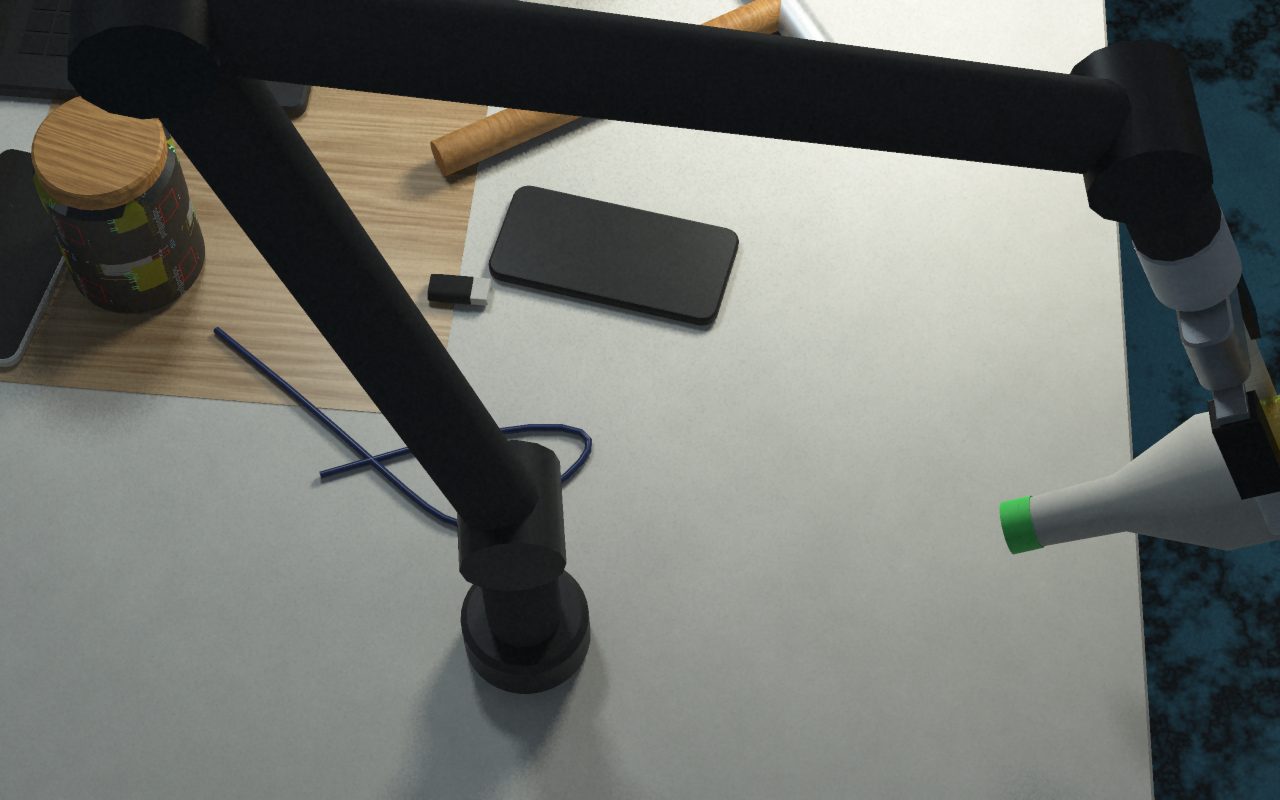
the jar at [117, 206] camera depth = 1.45 metres.
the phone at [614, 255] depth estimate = 1.56 metres.
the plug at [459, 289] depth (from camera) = 1.55 metres.
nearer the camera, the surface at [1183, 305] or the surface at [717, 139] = The surface at [1183, 305].
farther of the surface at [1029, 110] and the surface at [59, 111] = The surface at [59, 111].
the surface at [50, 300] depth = 1.56 metres.
